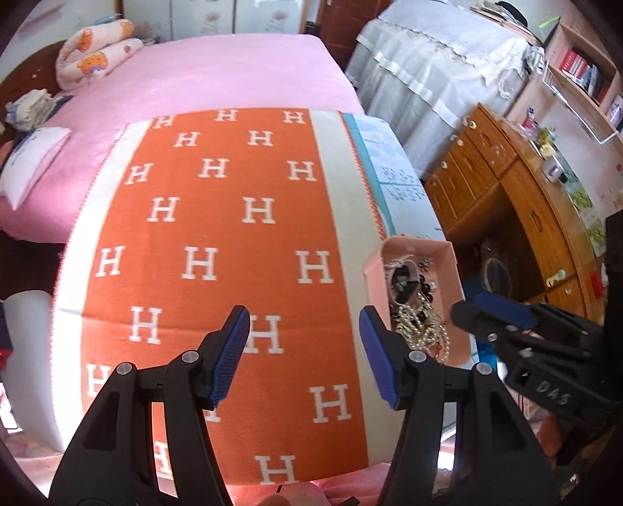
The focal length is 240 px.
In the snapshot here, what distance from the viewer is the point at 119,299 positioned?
0.807ft

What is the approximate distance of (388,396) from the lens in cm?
7.1

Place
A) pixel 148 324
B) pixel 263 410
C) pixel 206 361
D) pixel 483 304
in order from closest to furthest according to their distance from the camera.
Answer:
pixel 206 361 < pixel 483 304 < pixel 263 410 < pixel 148 324

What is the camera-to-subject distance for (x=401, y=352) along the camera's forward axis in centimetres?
8.2

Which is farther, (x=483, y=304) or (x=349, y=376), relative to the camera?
(x=349, y=376)

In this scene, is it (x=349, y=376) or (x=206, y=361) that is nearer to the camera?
(x=206, y=361)

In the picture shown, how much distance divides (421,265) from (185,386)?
35.3cm

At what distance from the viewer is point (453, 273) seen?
11.83 inches

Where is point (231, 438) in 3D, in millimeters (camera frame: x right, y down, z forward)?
(-84, 218, 195)

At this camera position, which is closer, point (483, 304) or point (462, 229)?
point (483, 304)

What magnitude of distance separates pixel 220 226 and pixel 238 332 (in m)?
0.247

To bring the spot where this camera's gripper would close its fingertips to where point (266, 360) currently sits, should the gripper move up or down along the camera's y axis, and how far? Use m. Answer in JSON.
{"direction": "down", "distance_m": 0.097}

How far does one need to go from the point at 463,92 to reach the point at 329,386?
137.5cm

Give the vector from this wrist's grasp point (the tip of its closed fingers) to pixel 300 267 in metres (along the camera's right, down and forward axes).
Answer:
(-0.006, -0.005, 0.181)

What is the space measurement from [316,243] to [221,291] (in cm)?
14.3

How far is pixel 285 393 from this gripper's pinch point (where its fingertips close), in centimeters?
17.0

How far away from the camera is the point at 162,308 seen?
255 mm

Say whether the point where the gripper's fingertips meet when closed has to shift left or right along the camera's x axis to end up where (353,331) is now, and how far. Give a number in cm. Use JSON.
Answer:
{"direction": "right", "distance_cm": 6.0}

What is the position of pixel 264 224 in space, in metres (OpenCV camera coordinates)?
(-0.059, -0.029, 0.335)

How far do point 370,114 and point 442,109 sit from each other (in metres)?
0.690

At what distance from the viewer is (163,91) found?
736mm

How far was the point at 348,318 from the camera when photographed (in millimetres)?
288

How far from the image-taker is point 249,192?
1.178ft

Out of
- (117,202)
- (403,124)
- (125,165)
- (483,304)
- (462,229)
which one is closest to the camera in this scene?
(483,304)

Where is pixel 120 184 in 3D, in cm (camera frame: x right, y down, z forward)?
(-34.2, -11.2, 33.3)

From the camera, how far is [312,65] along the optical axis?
1.001 meters

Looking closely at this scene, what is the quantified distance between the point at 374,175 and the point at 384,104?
1.387 m
